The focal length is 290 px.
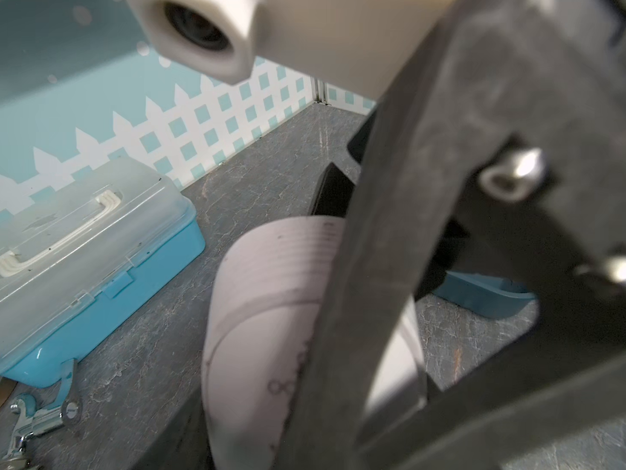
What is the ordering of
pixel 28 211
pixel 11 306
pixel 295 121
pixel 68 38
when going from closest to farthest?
pixel 11 306
pixel 28 211
pixel 68 38
pixel 295 121

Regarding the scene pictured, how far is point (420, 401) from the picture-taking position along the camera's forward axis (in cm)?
7.0

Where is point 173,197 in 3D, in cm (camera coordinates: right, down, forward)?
(-18.7, -4.9, 38.4)

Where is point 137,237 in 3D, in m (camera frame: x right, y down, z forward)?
(-0.222, 0.002, 0.360)

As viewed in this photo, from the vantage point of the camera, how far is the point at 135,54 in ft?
1.543

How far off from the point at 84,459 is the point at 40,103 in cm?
43.6

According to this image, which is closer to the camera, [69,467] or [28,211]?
[69,467]

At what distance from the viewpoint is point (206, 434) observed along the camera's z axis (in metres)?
0.082

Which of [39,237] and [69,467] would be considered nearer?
[69,467]

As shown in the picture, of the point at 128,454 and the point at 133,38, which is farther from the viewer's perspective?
the point at 133,38

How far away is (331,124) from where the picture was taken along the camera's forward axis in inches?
27.06

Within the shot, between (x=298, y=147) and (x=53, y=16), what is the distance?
421 millimetres

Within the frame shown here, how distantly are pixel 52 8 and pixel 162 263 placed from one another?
356 mm

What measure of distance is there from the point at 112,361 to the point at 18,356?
0.283 ft

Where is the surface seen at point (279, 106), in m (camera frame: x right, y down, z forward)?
(-0.087, -0.317, 0.748)

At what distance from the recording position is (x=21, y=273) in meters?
0.288

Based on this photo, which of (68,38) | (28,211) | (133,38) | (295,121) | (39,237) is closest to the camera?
(39,237)

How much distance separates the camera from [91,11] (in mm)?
411

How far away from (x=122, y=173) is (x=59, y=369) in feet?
0.775

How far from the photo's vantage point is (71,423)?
0.308 meters

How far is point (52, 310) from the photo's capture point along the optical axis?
309mm

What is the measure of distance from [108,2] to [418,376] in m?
0.604

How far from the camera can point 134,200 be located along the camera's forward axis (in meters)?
0.351
